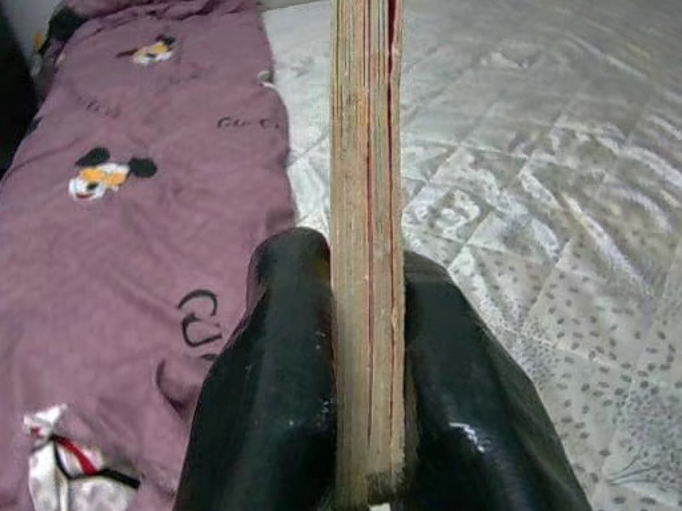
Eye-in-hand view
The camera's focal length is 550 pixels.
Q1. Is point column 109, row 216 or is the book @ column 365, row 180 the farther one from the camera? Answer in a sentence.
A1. Of the two, point column 109, row 216 and the book @ column 365, row 180, the farther is point column 109, row 216.

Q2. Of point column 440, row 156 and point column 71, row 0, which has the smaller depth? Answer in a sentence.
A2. In the depth comparison of point column 440, row 156 and point column 71, row 0, the closer one is point column 440, row 156.

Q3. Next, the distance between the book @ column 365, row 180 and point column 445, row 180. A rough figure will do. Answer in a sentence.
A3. The estimated distance from point column 445, row 180 to the book @ column 365, row 180 is 66cm.

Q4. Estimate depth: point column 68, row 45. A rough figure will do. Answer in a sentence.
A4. In camera coordinates, point column 68, row 45 has a depth of 119cm.

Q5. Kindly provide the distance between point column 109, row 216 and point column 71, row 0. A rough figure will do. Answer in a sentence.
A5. The actual distance between point column 109, row 216 and point column 71, row 0 is close to 82cm.

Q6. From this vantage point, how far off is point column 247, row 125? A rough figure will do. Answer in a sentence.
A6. The estimated depth of point column 247, row 125 from the camera is 83cm.

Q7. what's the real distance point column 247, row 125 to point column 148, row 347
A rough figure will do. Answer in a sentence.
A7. In the real scene, point column 247, row 125 and point column 148, row 347 are separated by 43cm, point to point.

